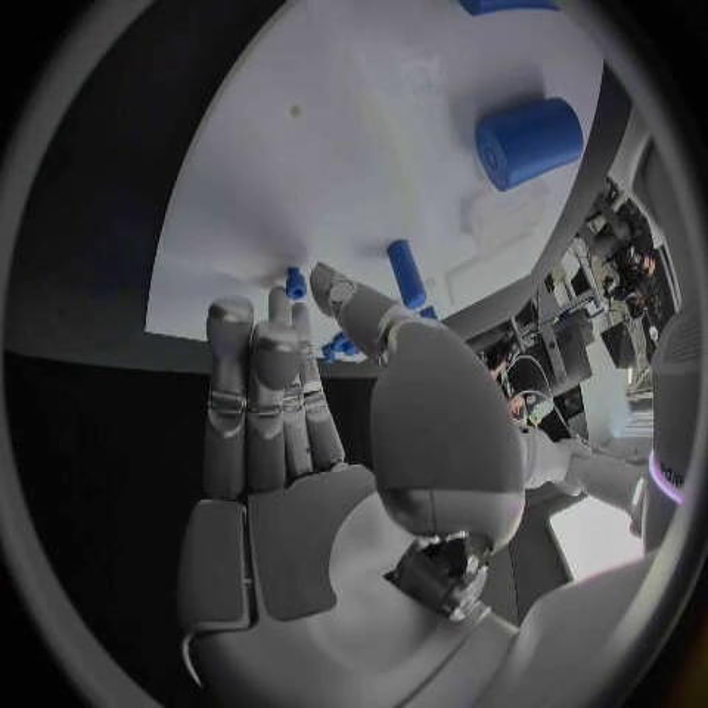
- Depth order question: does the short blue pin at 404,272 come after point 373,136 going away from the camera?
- yes
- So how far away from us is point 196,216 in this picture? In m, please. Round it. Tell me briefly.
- It's roughly 0.08 m from the lens.
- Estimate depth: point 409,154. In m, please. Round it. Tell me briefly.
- Maybe 0.08 m.
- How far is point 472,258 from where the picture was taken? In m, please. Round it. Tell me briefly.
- Its depth is about 0.18 m.
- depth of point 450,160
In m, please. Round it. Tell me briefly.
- It's about 0.09 m away.
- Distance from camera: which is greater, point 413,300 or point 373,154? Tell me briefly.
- The more distant is point 413,300.
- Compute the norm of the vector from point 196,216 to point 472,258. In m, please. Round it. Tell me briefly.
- 0.24 m or so.
